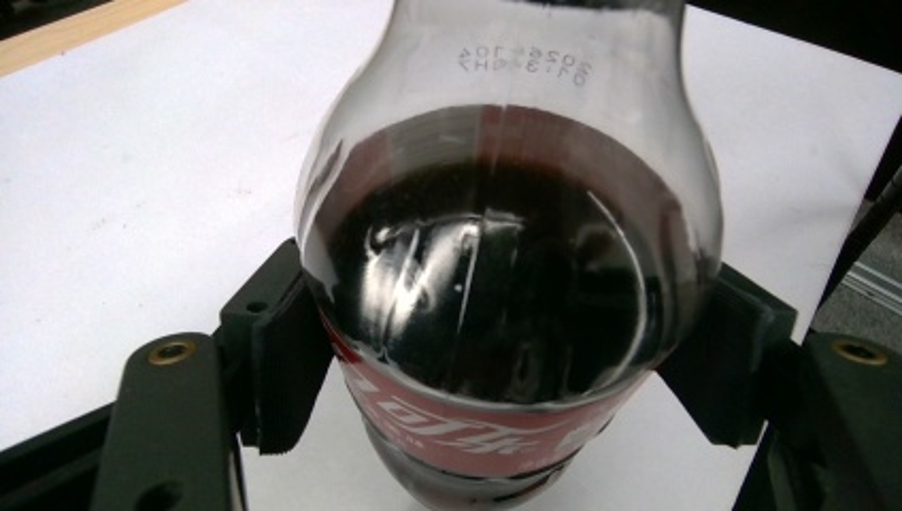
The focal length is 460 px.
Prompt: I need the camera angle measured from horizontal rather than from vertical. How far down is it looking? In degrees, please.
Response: 55

